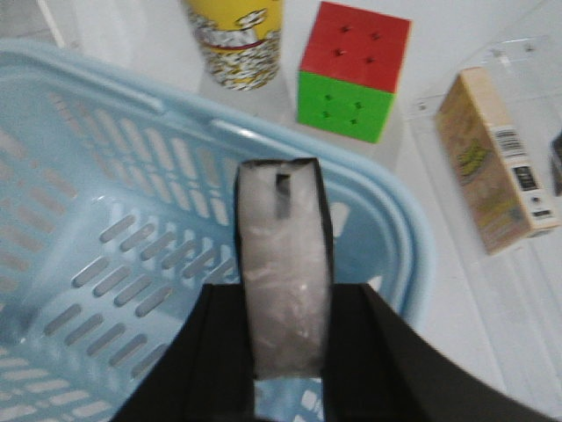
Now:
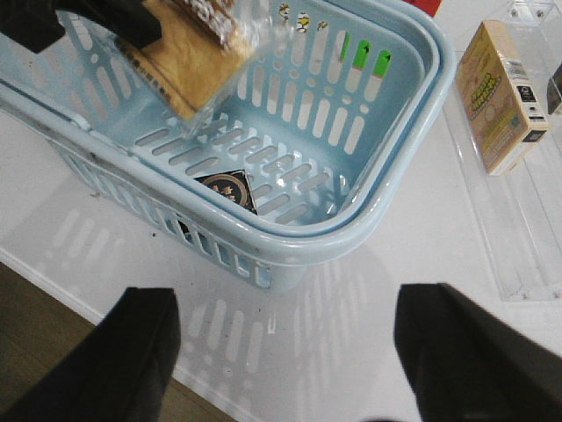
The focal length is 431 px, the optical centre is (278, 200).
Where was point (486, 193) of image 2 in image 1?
[488, 281]
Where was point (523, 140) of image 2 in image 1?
[528, 236]
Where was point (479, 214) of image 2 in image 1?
[483, 312]
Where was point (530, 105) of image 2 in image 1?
[533, 194]
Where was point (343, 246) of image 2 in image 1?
out of view
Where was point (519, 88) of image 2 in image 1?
[516, 170]
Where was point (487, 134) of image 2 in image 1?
[483, 211]
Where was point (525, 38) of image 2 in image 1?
[517, 86]
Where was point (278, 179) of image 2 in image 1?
hidden
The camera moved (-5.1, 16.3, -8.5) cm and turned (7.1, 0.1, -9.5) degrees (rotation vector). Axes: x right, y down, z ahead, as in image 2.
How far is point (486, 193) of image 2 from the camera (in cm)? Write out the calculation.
In image 1: (488, 281)
Lens distortion: small
Without the rotation = (488, 281) rotated by (-7.1, -0.1, 9.5) degrees = (473, 373)
Parallax in y = 373 − 193 = 180 px
Pixels from centre = 373 − 200 = 173 px
Depth = (focal length × move down − pixels from centre × move ahead) ÷ parallax = (431 × 16.3 − 173 × (-8.5)) ÷ 180 = (7025.3 − (-1470.5)) ÷ 180 = 8495.8 ÷ 180 = 47.2 cm
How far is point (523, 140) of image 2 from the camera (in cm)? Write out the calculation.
In image 1: (528, 236)
Lens distortion: small
Without the rotation = (528, 236) rotated by (-7.1, -0.1, 9.5) degrees = (519, 332)
Parallax in y = 332 − 140 = 192 px
Pixels from centre = 332 − 200 = 132 px
Depth = (focal length × move down − pixels from centre × move ahead) ÷ parallax = (431 × 16.3 − 132 × (-8.5)) ÷ 192 = (7025.3 − (-1122)) ÷ 192 = 8147.3 ÷ 192 = 42.4 cm
